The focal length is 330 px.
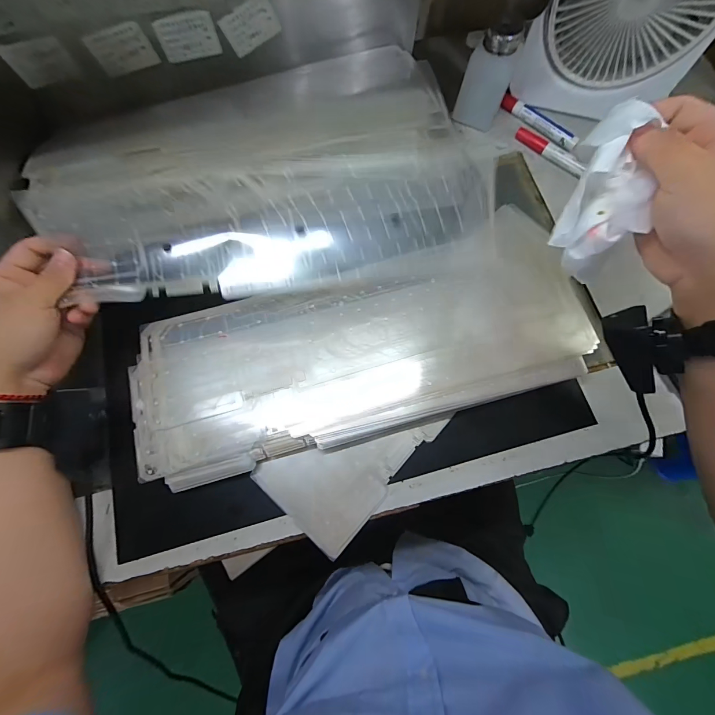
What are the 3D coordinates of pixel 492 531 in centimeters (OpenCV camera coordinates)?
(22.2, 28.5, 54.0)

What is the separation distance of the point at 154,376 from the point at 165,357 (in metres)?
0.021

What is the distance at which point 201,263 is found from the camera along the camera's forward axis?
0.313 metres

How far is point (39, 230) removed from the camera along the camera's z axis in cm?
28.2

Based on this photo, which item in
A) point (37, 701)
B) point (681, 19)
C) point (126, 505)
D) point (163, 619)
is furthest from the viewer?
point (163, 619)

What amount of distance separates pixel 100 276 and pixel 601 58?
0.613m

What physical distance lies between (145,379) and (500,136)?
53.1 centimetres

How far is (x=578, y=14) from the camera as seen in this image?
0.373 metres

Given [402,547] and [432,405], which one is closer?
[432,405]

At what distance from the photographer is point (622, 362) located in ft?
0.900

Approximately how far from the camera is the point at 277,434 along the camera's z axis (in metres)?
0.304

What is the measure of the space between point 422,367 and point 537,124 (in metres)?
0.393

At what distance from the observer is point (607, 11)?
0.363m

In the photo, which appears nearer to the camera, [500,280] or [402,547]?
[500,280]

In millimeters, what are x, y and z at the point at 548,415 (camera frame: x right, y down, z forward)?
(202, 61, 348)

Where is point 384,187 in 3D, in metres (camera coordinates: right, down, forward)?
(0.027, -0.165, 0.318)

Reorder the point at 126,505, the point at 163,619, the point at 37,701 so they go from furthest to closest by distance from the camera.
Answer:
the point at 163,619 → the point at 126,505 → the point at 37,701

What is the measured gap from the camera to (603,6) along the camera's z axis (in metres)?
0.361

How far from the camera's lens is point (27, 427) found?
0.267 metres

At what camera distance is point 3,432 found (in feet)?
0.844

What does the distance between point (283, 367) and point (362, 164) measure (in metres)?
0.207

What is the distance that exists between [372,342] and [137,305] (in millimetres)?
261

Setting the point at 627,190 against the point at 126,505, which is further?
the point at 126,505
